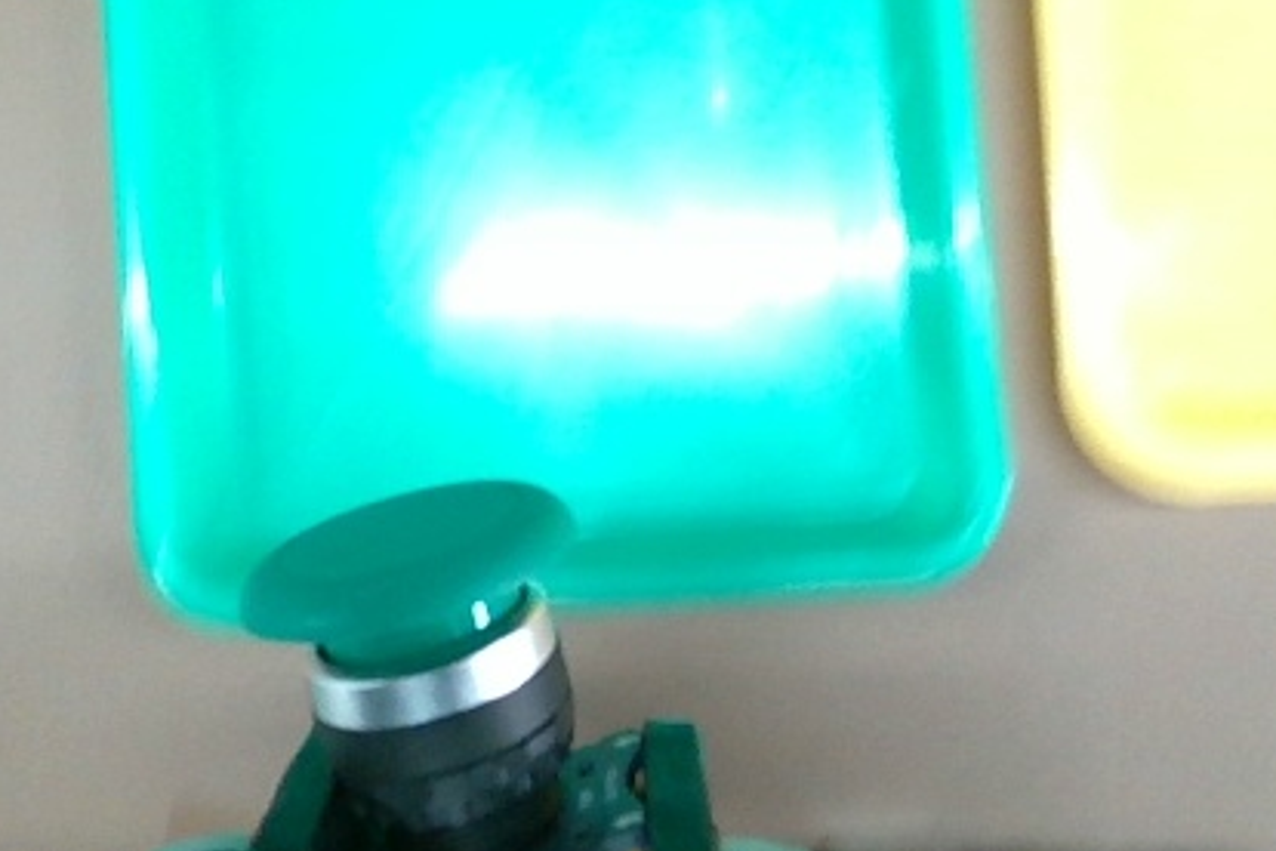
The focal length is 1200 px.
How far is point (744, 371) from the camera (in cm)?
35.5
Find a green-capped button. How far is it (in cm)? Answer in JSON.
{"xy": [405, 556], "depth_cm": 14.2}
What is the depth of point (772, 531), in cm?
34.8
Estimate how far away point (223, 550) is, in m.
0.36
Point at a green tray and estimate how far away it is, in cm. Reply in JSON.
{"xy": [522, 16], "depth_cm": 36.5}
